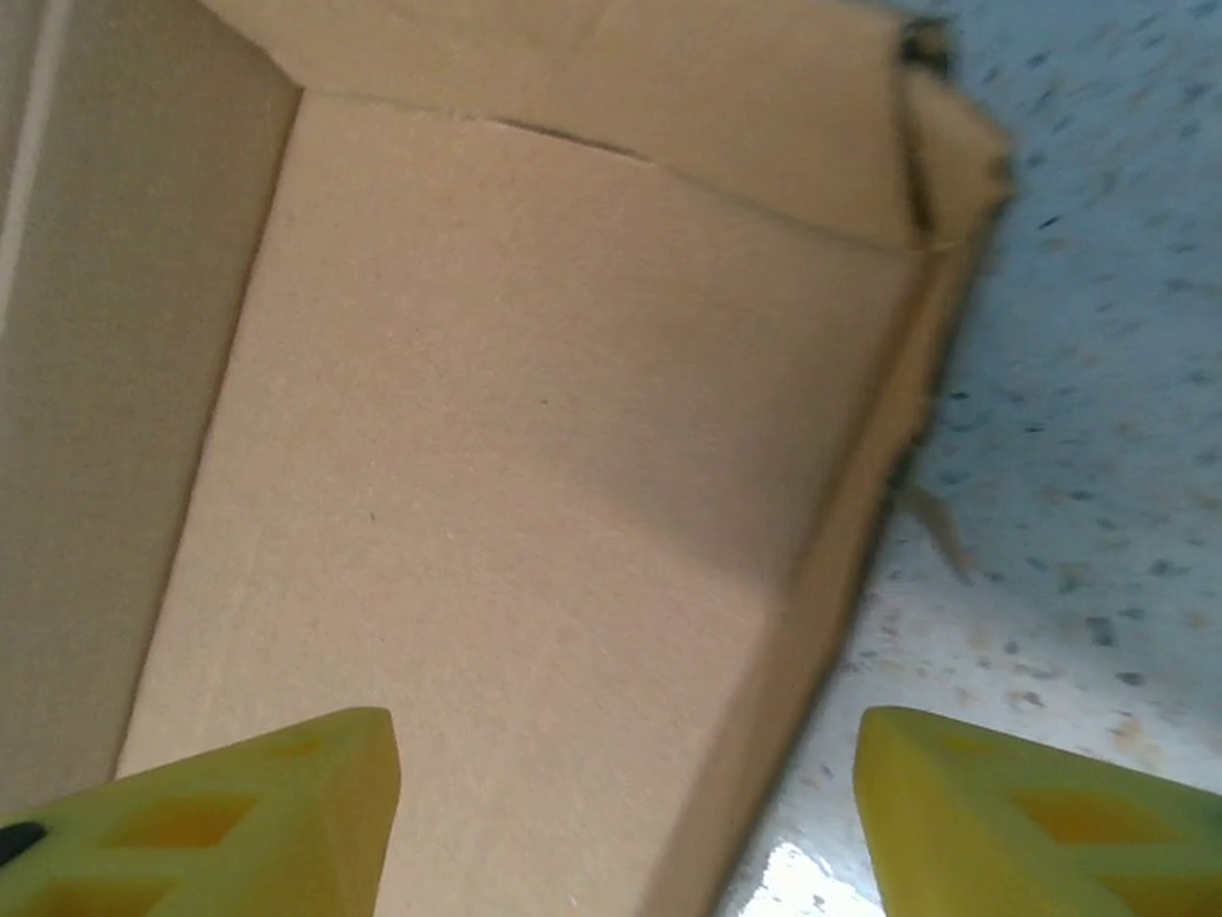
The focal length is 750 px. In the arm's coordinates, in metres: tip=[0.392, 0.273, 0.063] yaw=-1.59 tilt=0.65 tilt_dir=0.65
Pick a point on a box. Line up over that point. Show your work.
Box: at (472, 381)
Where the gripper would land: (741, 660)
Offset right in the picture ≈ -0.059 m
Offset up in the picture ≈ 0.056 m
Picture right, in the arm's axes = (cos(yaw), sin(yaw)) = (cos(-1.59), sin(-1.59)) = (-0.019, -1.000)
Picture up, in the arm's axes = (-sin(yaw), cos(yaw)) = (1.000, -0.019)
Move = offset right · picture right + offset up · picture up = -0.059 · (-0.019, -1.000) + 0.056 · (1.000, -0.019) = (0.057, 0.058) m
New position = tip + move = (0.392, 0.273) + (0.057, 0.058) = (0.449, 0.331) m
Length of the move = √(0.057² + 0.058²) = 0.081 m
Lined up before moving (within 0.02 m)? 0.081 ≥ 0.02, so no
